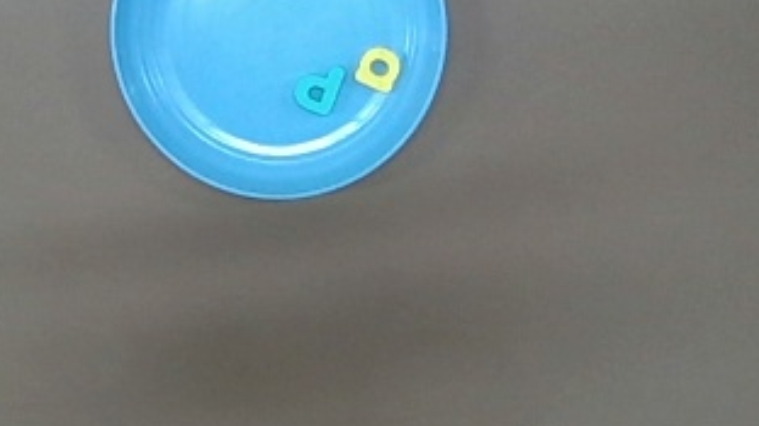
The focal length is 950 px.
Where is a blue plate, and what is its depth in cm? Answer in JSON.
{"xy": [278, 27], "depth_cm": 57.4}
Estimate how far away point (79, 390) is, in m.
0.606
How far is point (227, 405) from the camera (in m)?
0.609
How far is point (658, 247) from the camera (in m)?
0.602
